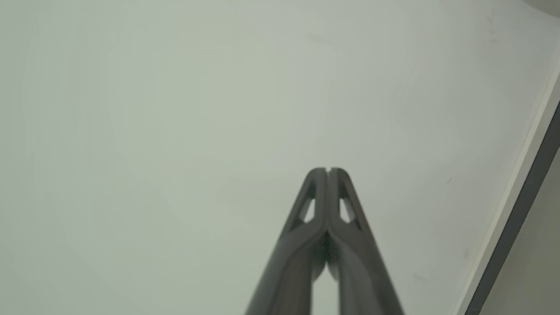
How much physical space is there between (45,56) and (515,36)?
742 millimetres

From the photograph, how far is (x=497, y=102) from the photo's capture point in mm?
525

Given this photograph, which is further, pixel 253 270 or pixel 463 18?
pixel 253 270

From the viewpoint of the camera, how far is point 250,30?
1.712ft

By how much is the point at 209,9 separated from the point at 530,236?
0.760 meters

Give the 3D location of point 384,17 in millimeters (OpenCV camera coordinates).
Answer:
(157, -213, 489)

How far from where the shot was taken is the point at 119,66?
22.41 inches

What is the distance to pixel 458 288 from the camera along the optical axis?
73.4 cm

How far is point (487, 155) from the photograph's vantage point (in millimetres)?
573

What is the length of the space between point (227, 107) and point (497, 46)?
1.480 feet

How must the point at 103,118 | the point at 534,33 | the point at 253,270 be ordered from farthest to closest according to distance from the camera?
the point at 253,270 > the point at 103,118 > the point at 534,33

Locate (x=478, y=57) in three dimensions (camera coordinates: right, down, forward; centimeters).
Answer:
(31.7, -16.3, 49.6)

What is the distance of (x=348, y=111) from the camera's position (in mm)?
564

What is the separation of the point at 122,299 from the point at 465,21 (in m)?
0.918

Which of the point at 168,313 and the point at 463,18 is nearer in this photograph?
the point at 463,18

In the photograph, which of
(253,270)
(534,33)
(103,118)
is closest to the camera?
(534,33)

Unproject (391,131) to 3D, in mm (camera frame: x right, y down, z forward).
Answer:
(196, -47, 573)

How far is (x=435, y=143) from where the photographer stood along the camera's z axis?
0.573 metres

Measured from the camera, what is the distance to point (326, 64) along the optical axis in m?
0.532

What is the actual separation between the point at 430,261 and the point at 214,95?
565mm

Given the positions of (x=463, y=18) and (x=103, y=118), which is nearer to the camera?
(x=463, y=18)

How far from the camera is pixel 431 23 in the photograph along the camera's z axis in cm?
48.4

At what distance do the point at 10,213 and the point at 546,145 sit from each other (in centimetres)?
104.5
